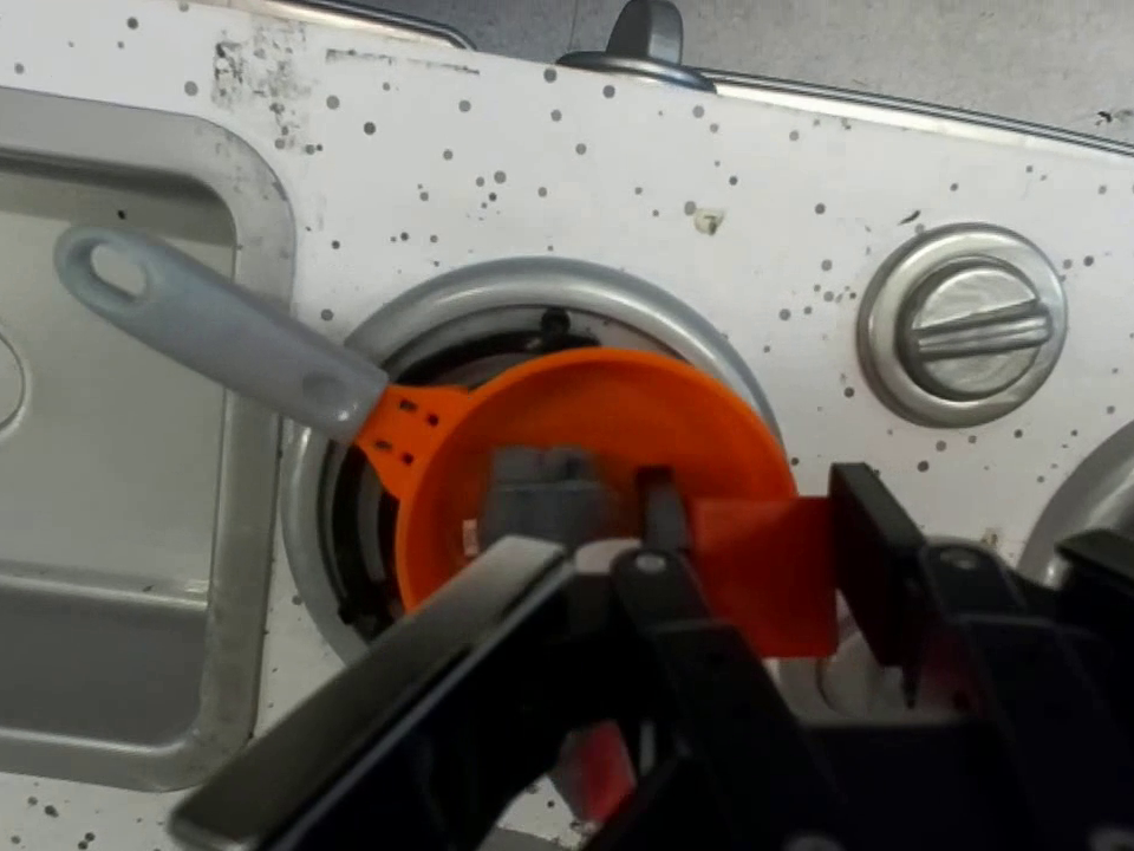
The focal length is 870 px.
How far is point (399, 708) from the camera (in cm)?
9.3
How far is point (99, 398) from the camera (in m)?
0.294
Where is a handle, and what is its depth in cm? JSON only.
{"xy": [196, 317], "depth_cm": 17.2}
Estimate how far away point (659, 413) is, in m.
0.181
